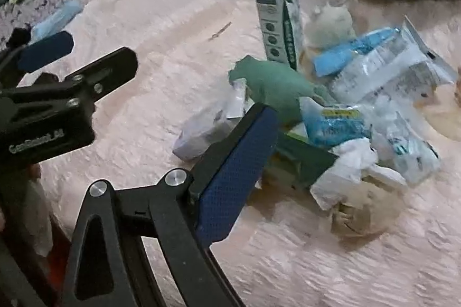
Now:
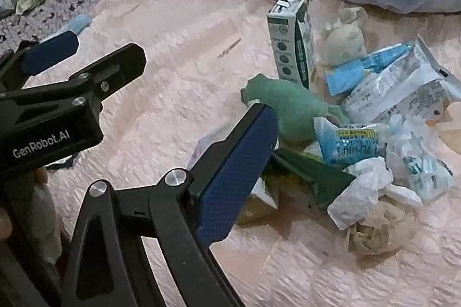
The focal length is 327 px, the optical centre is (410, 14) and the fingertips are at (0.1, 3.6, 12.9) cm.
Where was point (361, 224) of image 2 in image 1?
[344, 204]
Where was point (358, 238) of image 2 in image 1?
[340, 218]
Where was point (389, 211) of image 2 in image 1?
[372, 191]
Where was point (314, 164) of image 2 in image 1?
[299, 144]
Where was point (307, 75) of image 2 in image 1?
[294, 57]
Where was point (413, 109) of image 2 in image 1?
[400, 91]
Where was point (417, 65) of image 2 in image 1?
[404, 46]
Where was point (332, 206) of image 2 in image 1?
[315, 185]
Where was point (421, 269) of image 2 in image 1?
[404, 252]
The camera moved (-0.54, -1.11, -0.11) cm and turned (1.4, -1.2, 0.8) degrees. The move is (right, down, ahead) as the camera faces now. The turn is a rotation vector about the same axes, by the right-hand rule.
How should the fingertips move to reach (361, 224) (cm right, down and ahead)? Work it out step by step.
Same point in image 1: (344, 204)
Lens distortion: too large to triangulate
Estimated depth: about 18.7 cm
Right of the camera: about -3.3 cm
Down from the camera: about 14.3 cm
From the fingertips = (right, down, depth) - fingertips = (-3.3, 14.3, 18.7) - (0.1, 3.6, 12.9) = (-3.4, 10.7, 5.8) cm
Is that point where the fingertips would close? no
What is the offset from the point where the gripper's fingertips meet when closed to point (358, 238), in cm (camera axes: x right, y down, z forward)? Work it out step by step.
Same point in image 1: (340, 218)
Lens distortion: too large to triangulate
Estimated depth: about 18.3 cm
Right of the camera: about -3.5 cm
Down from the camera: about 15.3 cm
From the fingertips = (right, down, depth) - fingertips = (-3.5, 15.3, 18.3) - (0.1, 3.6, 12.9) = (-3.6, 11.7, 5.4) cm
Is that point where the fingertips would close? no
